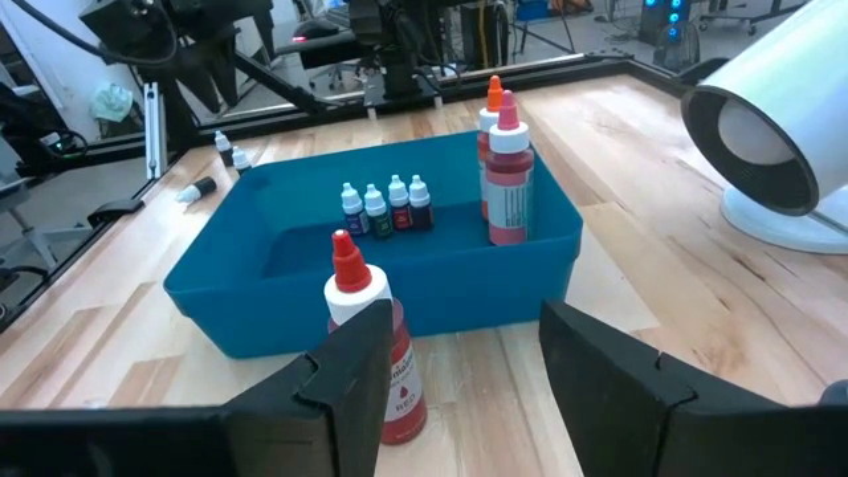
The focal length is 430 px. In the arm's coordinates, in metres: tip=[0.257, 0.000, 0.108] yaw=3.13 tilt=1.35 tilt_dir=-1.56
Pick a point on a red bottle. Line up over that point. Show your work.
Red bottle: pixel (407, 386)
Going straight down, the gripper lands: below the image
Offset right in the image ≈ -0.028 m
Offset up in the image ≈ 0.054 m
Image right, in the arm's axes = (cos(yaw), sin(yaw)) = (cos(3.13), sin(3.13)) = (-1.000, 0.012)
Image up, in the arm's axes = (-sin(yaw), cos(yaw)) = (-0.012, -1.000)
Move = offset right * image right + offset up * image up = -0.028 * (-1.000, 0.012) + 0.054 * (-0.012, -1.000) = (0.027, -0.054) m
Goal = tip + move = (0.257, 0.000) + (0.027, -0.054) = (0.284, -0.054) m
Distance to move = sqrt(0.027^2 + (-0.054)^2) = 0.060 m
Lined up already (within 0.02 m)? 0.060 >= 0.02, so no
